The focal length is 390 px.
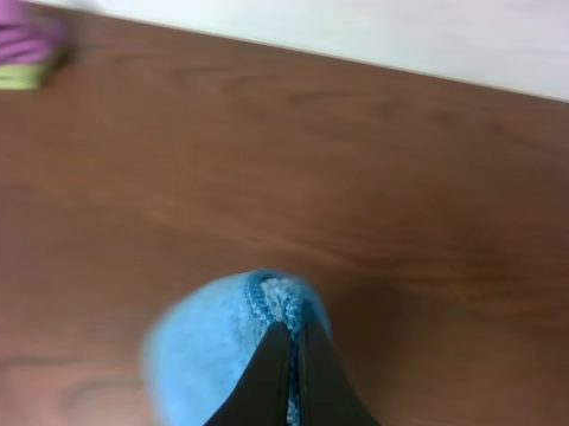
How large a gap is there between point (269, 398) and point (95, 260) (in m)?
0.488

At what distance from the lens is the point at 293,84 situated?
59.9 centimetres

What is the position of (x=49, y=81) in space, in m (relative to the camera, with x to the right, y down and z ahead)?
(-0.381, -0.215, 0.625)

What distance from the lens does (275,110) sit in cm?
57.8

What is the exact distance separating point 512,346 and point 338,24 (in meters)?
0.511

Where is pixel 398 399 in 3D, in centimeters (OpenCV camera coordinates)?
(12.1, 19.7, 40.2)

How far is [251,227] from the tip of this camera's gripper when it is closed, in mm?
403

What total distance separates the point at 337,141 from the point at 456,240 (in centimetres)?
20.9

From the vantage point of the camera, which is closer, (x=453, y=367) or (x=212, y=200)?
(x=453, y=367)

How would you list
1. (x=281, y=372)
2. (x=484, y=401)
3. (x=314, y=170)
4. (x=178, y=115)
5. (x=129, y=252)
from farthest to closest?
(x=178, y=115) > (x=314, y=170) > (x=129, y=252) > (x=484, y=401) > (x=281, y=372)

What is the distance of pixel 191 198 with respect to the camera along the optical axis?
20.41 inches

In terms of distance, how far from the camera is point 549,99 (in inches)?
22.21

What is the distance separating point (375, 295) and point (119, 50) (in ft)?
1.879

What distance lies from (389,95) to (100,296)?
1.599 ft

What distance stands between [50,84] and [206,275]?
0.429 m

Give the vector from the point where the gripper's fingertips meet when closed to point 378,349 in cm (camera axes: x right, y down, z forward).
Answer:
(10.3, 11.7, 32.9)

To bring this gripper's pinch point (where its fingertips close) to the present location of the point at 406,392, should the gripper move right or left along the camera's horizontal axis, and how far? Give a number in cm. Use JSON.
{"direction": "right", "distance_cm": 12.8}

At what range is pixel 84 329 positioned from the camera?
1.475 feet

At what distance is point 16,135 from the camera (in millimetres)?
579

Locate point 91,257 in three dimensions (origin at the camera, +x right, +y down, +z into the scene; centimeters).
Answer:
(-24.3, 5.6, 48.8)

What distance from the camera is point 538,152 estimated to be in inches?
20.68

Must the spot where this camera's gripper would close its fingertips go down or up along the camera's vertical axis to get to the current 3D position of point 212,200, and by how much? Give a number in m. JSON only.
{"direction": "up", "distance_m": 0.051}

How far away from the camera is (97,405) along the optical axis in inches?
16.31

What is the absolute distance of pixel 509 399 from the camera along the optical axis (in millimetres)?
396

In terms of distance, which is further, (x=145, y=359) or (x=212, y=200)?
(x=212, y=200)

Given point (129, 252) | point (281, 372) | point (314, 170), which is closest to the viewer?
point (281, 372)

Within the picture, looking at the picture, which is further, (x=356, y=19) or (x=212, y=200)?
(x=356, y=19)
